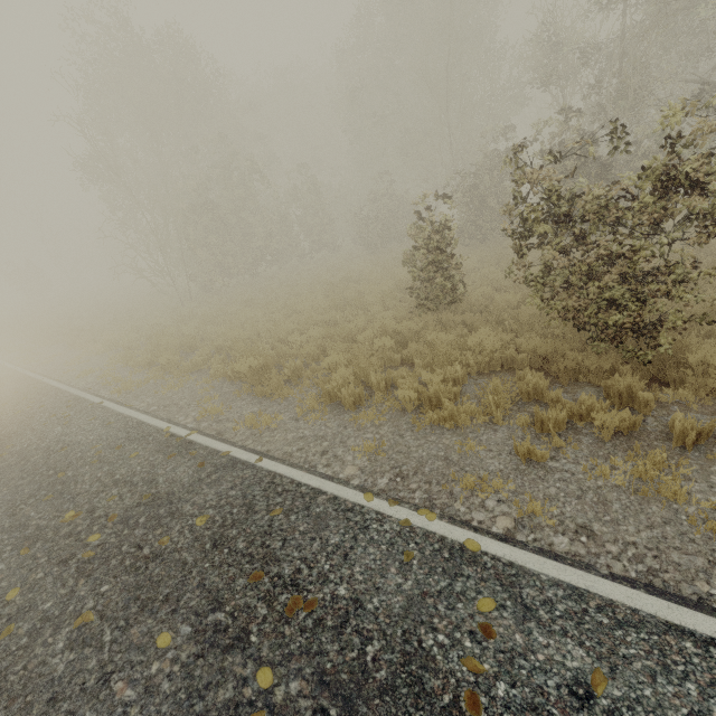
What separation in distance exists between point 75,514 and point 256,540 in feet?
9.19

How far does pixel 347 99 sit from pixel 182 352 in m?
19.6

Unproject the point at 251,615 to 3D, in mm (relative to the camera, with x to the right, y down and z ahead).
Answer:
(-917, 2214, 3074)

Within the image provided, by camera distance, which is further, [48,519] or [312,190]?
[312,190]

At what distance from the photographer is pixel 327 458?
204 inches

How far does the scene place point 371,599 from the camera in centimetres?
303

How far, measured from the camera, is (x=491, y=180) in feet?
54.8

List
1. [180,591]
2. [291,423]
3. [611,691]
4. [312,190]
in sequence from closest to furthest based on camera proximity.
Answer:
[611,691]
[180,591]
[291,423]
[312,190]

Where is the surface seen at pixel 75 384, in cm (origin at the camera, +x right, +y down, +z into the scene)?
(-838, 78, 1062)

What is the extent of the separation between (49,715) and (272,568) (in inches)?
69.8

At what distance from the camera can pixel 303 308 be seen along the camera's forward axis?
12945 millimetres

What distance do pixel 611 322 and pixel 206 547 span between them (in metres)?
5.87

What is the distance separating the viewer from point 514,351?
702cm

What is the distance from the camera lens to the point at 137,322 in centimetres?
1585

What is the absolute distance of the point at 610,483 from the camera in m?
3.89

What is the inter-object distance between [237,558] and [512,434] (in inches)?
147

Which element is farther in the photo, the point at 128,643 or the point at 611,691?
the point at 128,643

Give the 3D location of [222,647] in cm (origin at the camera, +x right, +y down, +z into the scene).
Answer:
(-109, 232, 288)

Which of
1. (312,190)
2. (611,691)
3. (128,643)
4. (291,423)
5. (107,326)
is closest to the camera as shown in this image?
(611,691)

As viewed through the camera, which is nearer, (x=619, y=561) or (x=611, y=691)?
(x=611, y=691)

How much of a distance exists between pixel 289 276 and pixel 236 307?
22.1ft

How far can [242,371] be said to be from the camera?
7.78 m

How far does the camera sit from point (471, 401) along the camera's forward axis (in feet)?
19.2
